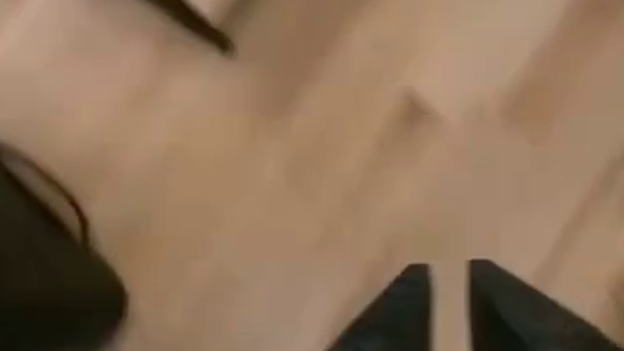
### Distance of the spot at pixel (386, 202) from the lens?
approximately 38.1 cm

### From the camera, how far is the spot at pixel (201, 122)?
approximately 40.8 cm

### If I'm looking through this camera, how far away is the spot at pixel (255, 217)?
approximately 39.5 cm

### what's the real distance the spot at pixel (91, 179) to the spot at pixel (255, 217)
approximately 11.5 cm

### Checking: how far is the spot at pixel (335, 182) from my camera right now?
approximately 38.8 cm

### How far does the camera sit from the spot at pixel (91, 179)?
approximately 41.8 cm

